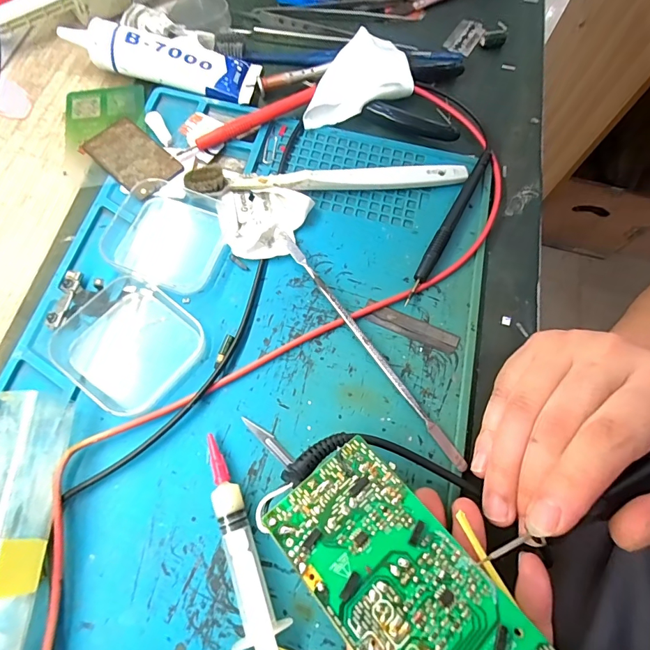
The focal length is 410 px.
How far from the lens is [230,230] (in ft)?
0.83

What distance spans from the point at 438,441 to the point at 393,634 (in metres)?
0.09

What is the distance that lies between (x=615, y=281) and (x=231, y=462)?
4.232 ft

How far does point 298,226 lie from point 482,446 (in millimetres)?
166

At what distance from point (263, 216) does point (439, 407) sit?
0.16 metres

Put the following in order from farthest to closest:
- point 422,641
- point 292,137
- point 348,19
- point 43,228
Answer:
point 348,19, point 292,137, point 43,228, point 422,641

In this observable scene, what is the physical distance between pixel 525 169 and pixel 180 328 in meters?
0.26

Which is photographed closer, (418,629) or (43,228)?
(418,629)

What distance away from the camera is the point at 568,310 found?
44.65 inches

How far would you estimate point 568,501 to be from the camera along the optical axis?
155mm

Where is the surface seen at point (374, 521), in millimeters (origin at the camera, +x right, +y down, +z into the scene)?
(21, 82, 170)

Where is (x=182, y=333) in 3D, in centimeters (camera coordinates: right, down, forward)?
(-8.1, 0.5, 23.2)

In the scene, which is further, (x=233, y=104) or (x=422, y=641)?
(x=233, y=104)

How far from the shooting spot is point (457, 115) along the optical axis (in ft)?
0.99

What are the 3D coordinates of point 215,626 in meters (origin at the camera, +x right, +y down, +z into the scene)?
(-0.050, 0.137, 0.185)

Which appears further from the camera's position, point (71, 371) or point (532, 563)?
point (71, 371)

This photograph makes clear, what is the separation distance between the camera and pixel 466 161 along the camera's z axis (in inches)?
11.23

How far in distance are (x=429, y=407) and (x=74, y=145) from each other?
284 millimetres

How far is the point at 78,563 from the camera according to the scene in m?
0.19

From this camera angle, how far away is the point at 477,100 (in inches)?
11.91

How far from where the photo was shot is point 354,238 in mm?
261

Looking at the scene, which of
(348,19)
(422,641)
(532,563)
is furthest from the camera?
(348,19)

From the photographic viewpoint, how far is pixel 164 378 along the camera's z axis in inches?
8.78
